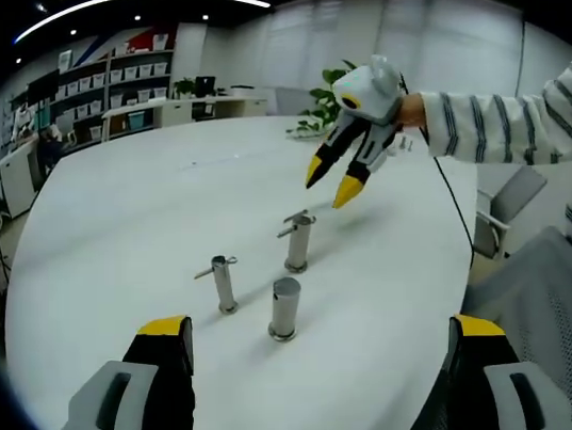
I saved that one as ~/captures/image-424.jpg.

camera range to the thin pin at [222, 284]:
17.7 centimeters.
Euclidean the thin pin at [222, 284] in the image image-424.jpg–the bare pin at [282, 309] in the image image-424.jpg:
5.6 centimeters.
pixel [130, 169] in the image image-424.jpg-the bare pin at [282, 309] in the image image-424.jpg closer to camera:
The bare pin at [282, 309] in the image image-424.jpg.
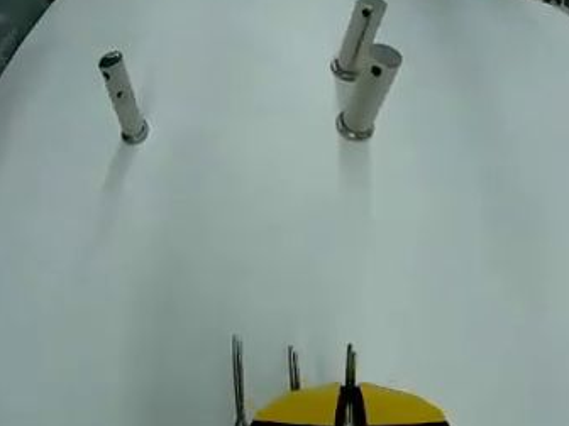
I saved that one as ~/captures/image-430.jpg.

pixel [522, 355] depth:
17.5 centimeters.
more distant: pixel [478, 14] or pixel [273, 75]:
Pixel [478, 14].
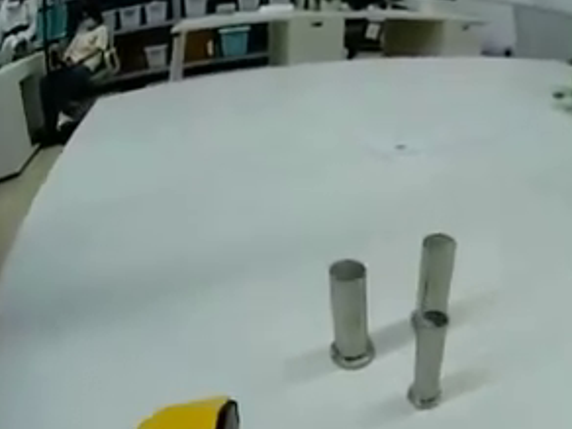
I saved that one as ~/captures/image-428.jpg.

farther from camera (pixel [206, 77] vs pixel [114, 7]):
Pixel [114, 7].
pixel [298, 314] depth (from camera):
27.6 centimeters.
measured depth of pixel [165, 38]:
463.6 centimeters.
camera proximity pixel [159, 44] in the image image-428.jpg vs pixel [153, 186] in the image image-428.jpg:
Pixel [153, 186] in the image image-428.jpg.
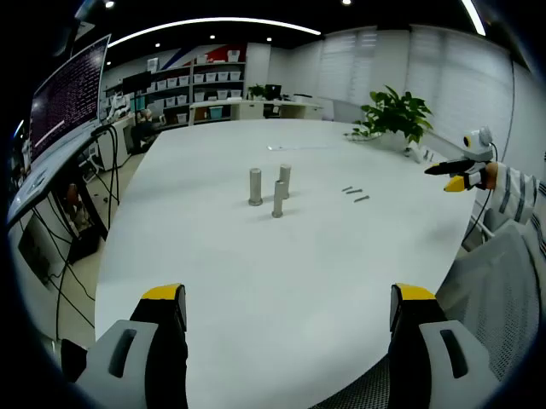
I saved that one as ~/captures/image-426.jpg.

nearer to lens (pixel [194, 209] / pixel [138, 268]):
Pixel [138, 268].
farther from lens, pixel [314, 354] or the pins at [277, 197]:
The pins at [277, 197].
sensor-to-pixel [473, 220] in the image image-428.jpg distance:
35.0 centimeters.
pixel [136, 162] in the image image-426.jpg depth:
219.4 centimeters.
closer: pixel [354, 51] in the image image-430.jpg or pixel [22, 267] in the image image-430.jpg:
Pixel [22, 267] in the image image-430.jpg.
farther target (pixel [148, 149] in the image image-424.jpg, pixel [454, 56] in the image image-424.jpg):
Pixel [454, 56] in the image image-424.jpg.
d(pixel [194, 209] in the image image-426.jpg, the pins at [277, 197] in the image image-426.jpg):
15.4 centimeters.
